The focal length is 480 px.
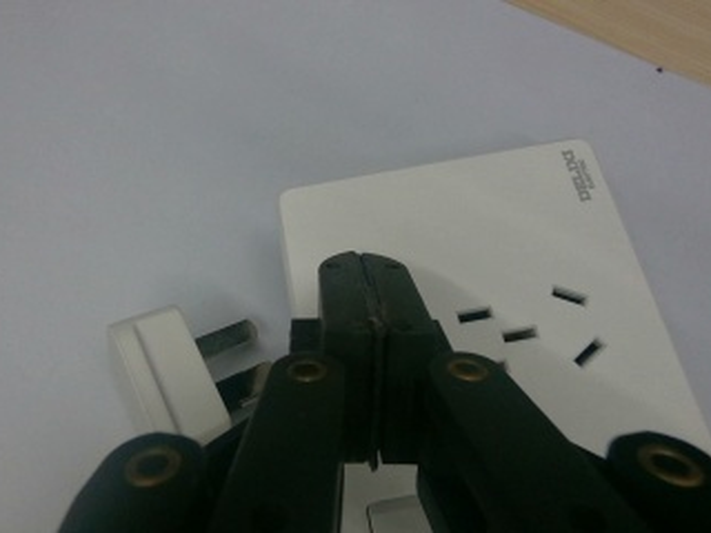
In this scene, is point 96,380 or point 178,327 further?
point 96,380

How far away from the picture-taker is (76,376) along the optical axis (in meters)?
0.131

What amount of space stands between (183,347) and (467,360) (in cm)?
6.2

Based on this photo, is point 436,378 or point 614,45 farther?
point 614,45

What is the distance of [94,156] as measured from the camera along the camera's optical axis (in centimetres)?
15.4

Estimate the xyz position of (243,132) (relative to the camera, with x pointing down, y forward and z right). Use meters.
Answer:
(-0.045, 0.158, -0.038)

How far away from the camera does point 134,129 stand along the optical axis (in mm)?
158

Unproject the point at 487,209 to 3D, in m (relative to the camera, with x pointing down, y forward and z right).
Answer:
(-0.014, 0.123, 0.033)

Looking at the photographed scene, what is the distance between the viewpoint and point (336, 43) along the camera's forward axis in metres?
0.171

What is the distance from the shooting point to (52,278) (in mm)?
140

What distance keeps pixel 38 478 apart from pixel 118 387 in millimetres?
30

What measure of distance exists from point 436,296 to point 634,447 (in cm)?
5.8

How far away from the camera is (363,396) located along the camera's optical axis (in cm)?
7.7

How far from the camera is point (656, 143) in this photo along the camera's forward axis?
0.159 m

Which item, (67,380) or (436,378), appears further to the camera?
(67,380)

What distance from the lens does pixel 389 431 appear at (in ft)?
0.253

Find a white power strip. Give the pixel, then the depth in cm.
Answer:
(501, 323), 11.4 cm
